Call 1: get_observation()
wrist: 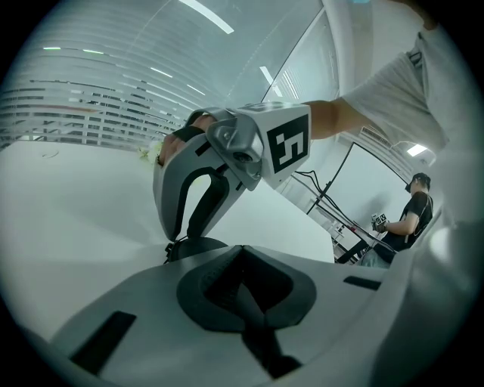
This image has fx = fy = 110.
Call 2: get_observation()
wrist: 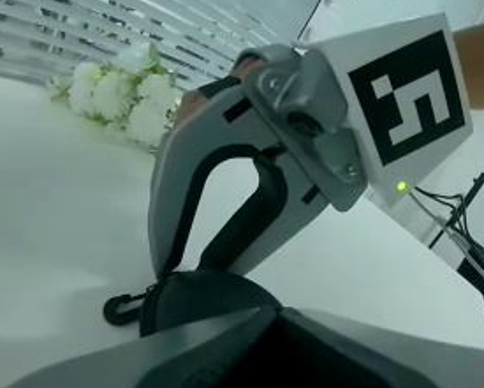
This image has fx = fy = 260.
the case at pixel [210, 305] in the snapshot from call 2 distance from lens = 12.8 centimeters
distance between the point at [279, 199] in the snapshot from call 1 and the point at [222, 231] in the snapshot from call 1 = 39.7 centimeters
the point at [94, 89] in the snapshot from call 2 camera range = 26.0 centimeters
